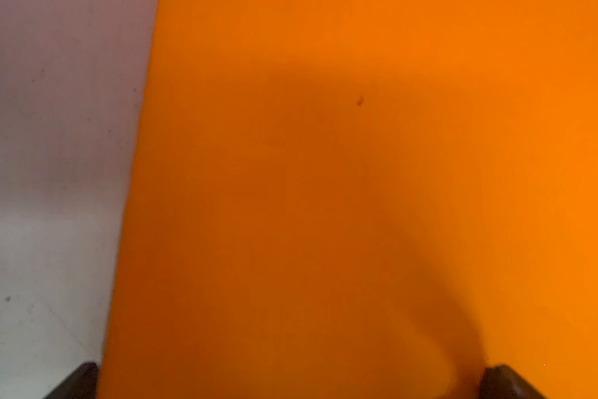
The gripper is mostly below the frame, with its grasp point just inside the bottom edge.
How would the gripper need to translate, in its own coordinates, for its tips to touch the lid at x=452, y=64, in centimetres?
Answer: Right: 3.8 cm, up: 6.7 cm, forward: 2.8 cm
